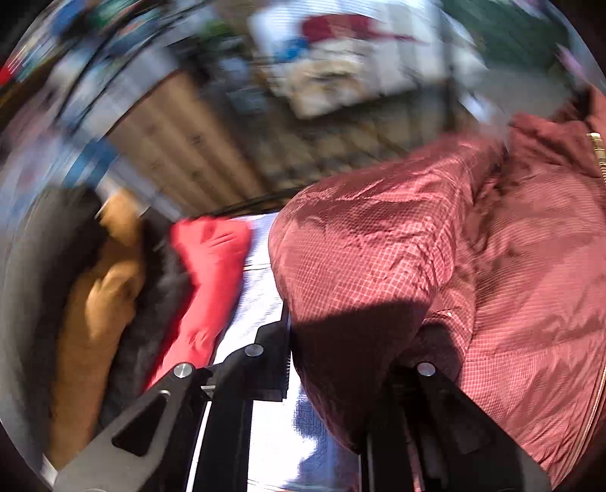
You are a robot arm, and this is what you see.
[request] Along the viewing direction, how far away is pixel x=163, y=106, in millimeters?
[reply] 565 mm
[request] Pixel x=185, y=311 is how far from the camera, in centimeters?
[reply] 22.7 cm
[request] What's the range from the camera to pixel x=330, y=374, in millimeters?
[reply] 78 mm
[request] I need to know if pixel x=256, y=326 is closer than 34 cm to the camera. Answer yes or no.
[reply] yes
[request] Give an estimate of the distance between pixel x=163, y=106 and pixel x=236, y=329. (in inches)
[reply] 29.4 in
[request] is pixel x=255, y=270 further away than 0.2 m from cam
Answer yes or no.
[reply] yes
